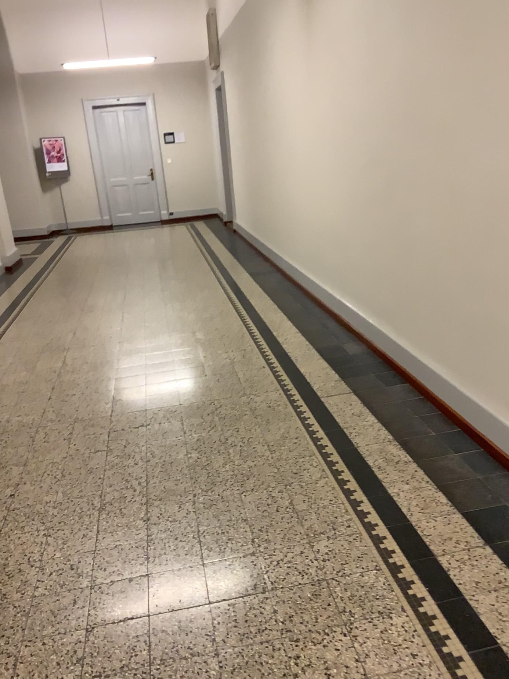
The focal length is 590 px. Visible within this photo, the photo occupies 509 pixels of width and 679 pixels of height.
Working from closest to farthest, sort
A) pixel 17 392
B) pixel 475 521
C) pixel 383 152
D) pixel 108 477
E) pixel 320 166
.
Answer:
1. pixel 475 521
2. pixel 108 477
3. pixel 383 152
4. pixel 17 392
5. pixel 320 166

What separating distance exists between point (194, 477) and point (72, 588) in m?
0.76

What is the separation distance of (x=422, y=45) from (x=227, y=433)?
2172mm

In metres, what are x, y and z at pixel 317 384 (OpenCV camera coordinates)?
(0.39, 0.27, 3.58)

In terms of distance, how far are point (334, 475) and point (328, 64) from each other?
123 inches

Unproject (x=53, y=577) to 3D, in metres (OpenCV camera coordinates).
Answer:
(-0.73, 0.86, 2.14)

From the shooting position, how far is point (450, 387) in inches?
120

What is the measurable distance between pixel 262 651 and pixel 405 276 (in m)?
2.29

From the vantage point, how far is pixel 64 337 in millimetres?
4899

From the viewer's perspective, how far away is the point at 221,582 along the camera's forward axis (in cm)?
204

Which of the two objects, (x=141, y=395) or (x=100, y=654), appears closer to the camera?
(x=100, y=654)

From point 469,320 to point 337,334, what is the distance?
167 cm

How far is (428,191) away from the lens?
2995 mm

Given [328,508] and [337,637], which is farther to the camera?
[328,508]

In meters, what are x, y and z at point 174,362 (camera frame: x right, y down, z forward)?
(-0.56, 0.16, 4.14)

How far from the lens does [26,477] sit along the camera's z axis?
2824mm

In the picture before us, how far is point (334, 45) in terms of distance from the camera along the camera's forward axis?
4132 millimetres

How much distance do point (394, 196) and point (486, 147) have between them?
0.99 metres

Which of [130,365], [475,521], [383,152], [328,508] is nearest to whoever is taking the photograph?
[475,521]

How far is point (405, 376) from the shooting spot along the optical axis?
356cm

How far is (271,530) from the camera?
2.29 m

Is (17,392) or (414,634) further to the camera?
(17,392)

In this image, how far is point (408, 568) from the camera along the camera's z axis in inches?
80.0
